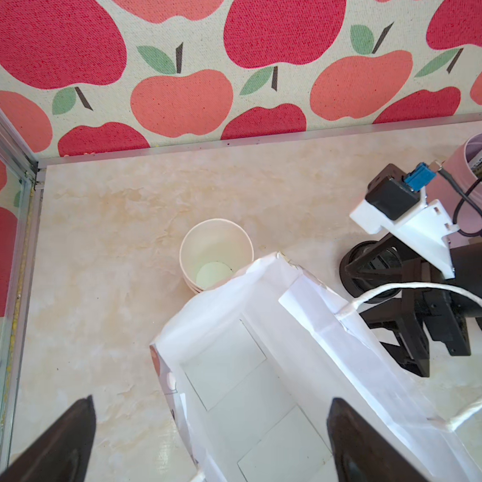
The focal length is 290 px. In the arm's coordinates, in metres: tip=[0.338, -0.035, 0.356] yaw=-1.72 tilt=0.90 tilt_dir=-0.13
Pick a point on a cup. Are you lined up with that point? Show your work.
Cup: pixel (215, 248)
Spot straight below the gripper: (213, 394)
Offset right in the image ≈ 0.006 m
Offset up in the image ≈ 0.176 m
Image right, in the arm's axes = (cos(yaw), sin(yaw)) = (cos(-1.72), sin(-1.72)) = (-0.149, -0.989)
Image up, in the arm's axes = (-sin(yaw), cos(yaw)) = (0.989, -0.149)
Move = offset right · image right + offset up · image up = 0.006 · (-0.149, -0.989) + 0.176 · (0.989, -0.149) = (0.173, -0.032) m
New position = tip + move = (0.338, -0.035) + (0.173, -0.032) = (0.511, -0.067) m
Length of the move = √(0.173² + (-0.032)²) = 0.176 m
Lined up (within 0.02 m)? 0.176 ≥ 0.02, so no
